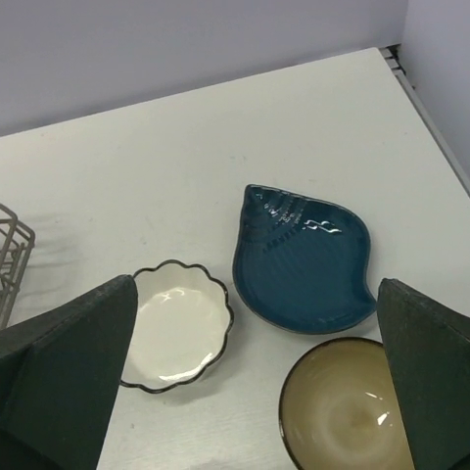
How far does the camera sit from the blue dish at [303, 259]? 19.2 inches
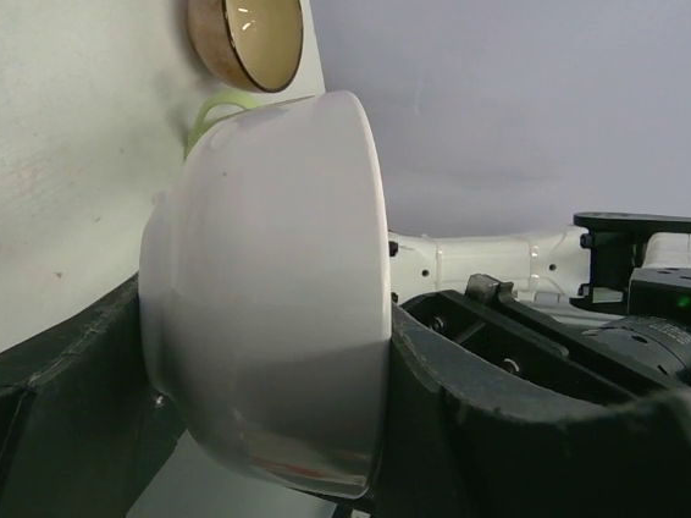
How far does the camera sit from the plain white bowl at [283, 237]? 4.1 inches
